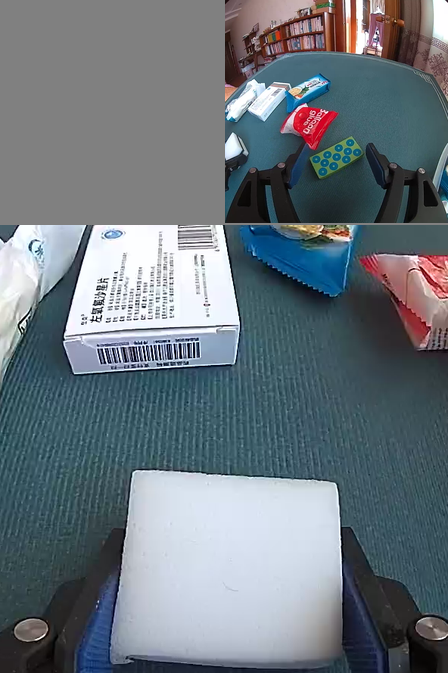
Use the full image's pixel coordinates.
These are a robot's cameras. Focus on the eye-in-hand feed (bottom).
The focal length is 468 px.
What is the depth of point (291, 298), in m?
0.205
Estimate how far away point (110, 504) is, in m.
0.138
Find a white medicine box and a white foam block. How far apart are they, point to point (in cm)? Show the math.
White medicine box: at (155, 286), depth: about 17.3 cm
White foam block: at (232, 558), depth: about 9.9 cm
Difference in the image plane: about 8.7 cm
Depth difference = 17.3 - 9.9 = 7.4 cm
Straight-line distance = sqrt(difference in the image plane^2 + depth difference^2) = sqrt(8.7^2 + 7.4^2) = 11.4 cm
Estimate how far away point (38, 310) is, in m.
0.196
